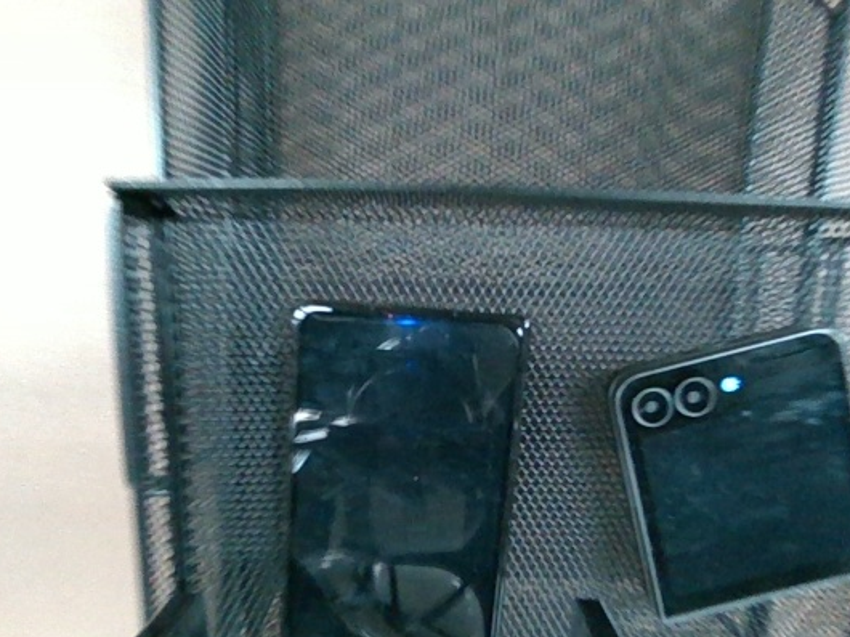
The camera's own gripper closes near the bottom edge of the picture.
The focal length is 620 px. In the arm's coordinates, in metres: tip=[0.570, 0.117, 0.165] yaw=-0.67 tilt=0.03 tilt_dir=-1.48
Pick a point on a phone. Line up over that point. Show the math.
Phone: pixel (736, 437)
Going straight down, the gripper lands at: (399, 545)
Offset right in the picture ≈ 0.106 m
Offset up in the picture ≈ 0.038 m
Picture right, in the arm's axes = (cos(yaw), sin(yaw)) = (cos(-0.67), sin(-0.67)) = (0.784, -0.621)
Picture up, in the arm's axes = (-sin(yaw), cos(yaw)) = (0.621, 0.784)
Move = offset right × picture right + offset up × picture up = 0.106 × (0.784, -0.621) + 0.038 × (0.621, 0.784) = (0.107, -0.036) m
Goal = tip + move = (0.570, 0.117) + (0.107, -0.036) = (0.677, 0.081) m
Length of the move = √(0.107² + (-0.036)²) = 0.113 m
Lined up before moving (within 0.02 m)? 0.113 ≥ 0.02, so no
